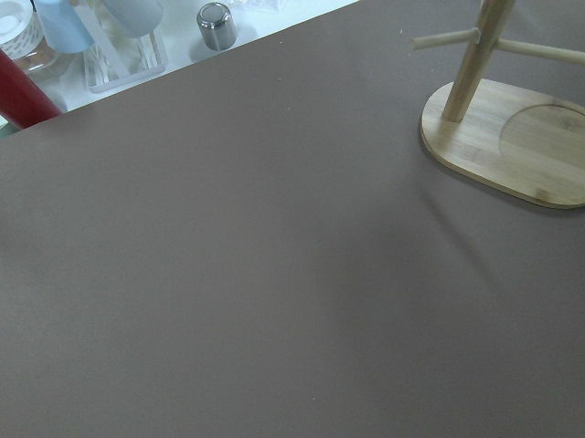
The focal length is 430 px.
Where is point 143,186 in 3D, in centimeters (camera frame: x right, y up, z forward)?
(-17.9, 4.2, 51.1)

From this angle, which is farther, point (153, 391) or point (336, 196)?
point (336, 196)

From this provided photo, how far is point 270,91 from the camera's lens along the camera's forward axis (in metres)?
0.547

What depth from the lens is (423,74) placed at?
53.4 centimetres

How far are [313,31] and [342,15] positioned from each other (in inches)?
1.90

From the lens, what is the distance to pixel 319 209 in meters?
0.477

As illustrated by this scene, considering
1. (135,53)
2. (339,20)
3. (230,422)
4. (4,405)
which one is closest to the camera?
(230,422)

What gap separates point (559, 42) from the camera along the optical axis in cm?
53.3

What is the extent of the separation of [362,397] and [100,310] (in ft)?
0.938

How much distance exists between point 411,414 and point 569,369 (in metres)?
0.153

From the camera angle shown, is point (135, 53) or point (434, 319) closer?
point (434, 319)

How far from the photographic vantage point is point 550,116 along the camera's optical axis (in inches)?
19.13

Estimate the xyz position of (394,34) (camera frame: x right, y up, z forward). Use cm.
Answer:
(13.5, 24.9, 56.4)

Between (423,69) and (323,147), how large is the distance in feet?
0.552

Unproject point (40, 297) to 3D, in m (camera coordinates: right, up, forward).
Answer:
(-0.278, -0.084, 0.467)

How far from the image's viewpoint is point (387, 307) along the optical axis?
0.428m

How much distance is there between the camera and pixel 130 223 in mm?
494

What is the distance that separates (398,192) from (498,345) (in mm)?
183

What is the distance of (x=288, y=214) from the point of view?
478 millimetres

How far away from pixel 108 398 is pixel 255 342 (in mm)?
154

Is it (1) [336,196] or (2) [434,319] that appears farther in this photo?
(1) [336,196]

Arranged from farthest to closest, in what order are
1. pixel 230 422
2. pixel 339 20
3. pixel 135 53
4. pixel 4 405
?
pixel 135 53
pixel 339 20
pixel 4 405
pixel 230 422

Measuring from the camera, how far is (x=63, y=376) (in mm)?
432
